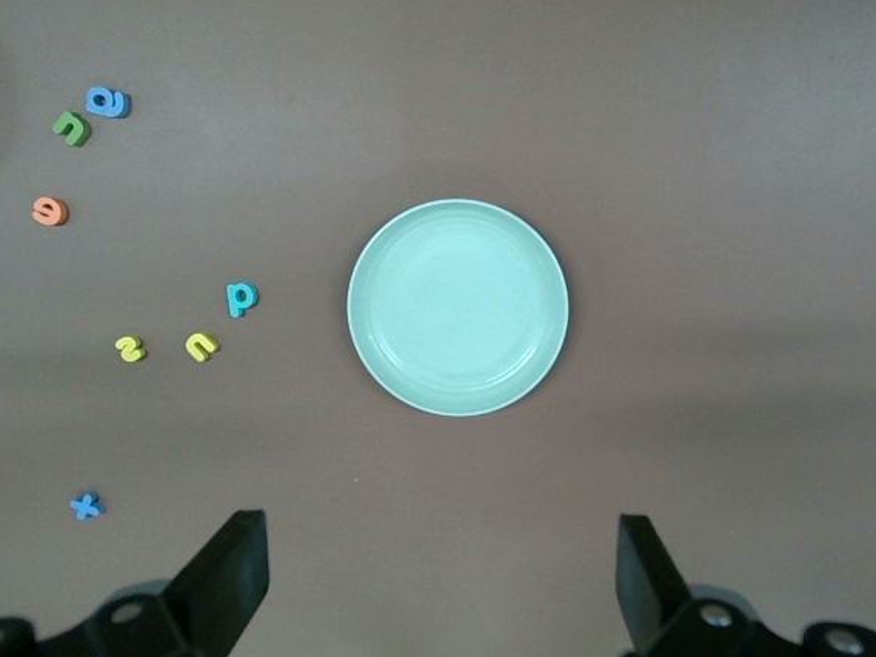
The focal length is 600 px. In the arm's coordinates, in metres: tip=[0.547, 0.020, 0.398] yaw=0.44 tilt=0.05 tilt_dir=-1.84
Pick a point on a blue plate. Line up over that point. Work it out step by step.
Blue plate: pixel (458, 300)
Spot straight below the gripper: (485, 310)
Offset right in the picture ≈ -0.025 m
Offset up in the picture ≈ 0.010 m
Picture right, in the arm's axes = (cos(yaw), sin(yaw)) = (cos(0.44), sin(0.44)) = (0.905, 0.426)
Picture up, in the arm's axes = (-sin(yaw), cos(yaw)) = (-0.426, 0.905)
Move = offset right × picture right + offset up × picture up = -0.025 × (0.905, 0.426) + 0.010 × (-0.426, 0.905) = (-0.027, -0.002) m
New position = tip + move = (0.547, 0.020) + (-0.027, -0.002) = (0.520, 0.018) m
Distance to move = √((-0.027)² + (-0.002)²) = 0.027 m
Lined up before moving (within 0.02 m)? 0.027 ≥ 0.02, so no
